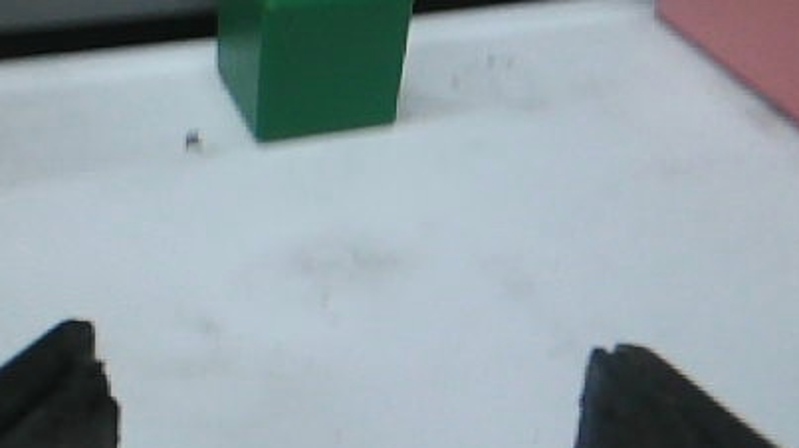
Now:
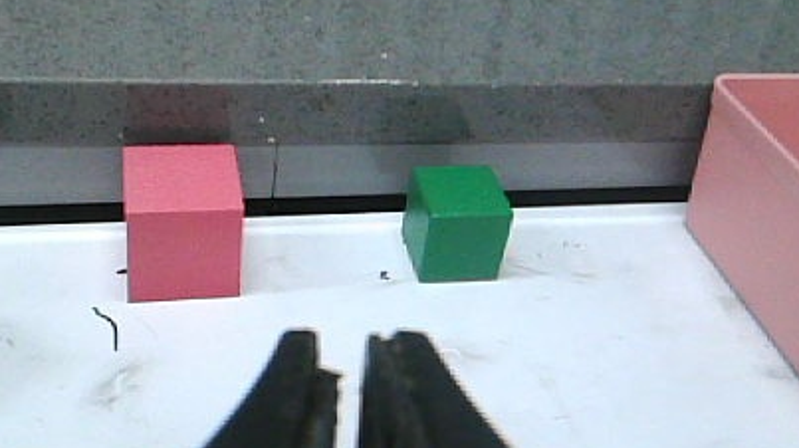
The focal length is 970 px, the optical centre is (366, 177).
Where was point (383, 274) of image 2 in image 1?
[191, 139]
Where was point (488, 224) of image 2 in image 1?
[373, 17]
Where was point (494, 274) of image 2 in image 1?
[389, 115]
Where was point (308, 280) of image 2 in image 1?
[46, 164]
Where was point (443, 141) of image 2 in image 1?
out of view
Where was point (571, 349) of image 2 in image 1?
[545, 223]
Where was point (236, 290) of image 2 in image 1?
out of view
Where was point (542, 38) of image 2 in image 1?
out of view
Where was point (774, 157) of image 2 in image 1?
out of view
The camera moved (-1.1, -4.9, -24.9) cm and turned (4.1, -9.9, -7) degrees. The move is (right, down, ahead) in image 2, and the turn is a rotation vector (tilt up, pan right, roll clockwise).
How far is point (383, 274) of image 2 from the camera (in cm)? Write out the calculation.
Same point in image 1: (191, 139)
Lens distortion: small
Corrected for the turn = (191, 139) rotated by (-4.1, 9.9, 7) degrees = (362, 198)
Disparity in y = 198 - 274 = -76 px
Pixels from centre = 198 - 177 = 21 px
Depth = (focal length * move down - pixels from centre * move ahead) / disparity = (970 * (-4.9) - 21 * (-24.9)) / (-76) = (-4753 - (-522.9)) / (-76) = -4230.1 / (-76) = 55.7 cm
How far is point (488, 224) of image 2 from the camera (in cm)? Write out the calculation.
Same point in image 1: (373, 17)
Lens distortion: small
Corrected for the turn = (373, 17) rotated by (-4.1, 9.9, 7) degrees = (557, 98)
Disparity in y = 98 - 224 = -126 px
Pixels from centre = 98 - 177 = -79 px
Depth = (focal length * move down - pixels from centre * move ahead) / disparity = (970 * (-4.9) - (-79) * (-24.9)) / (-126) = (-4753 - 1967.1) / (-126) = -6720.1 / (-126) = 53.3 cm
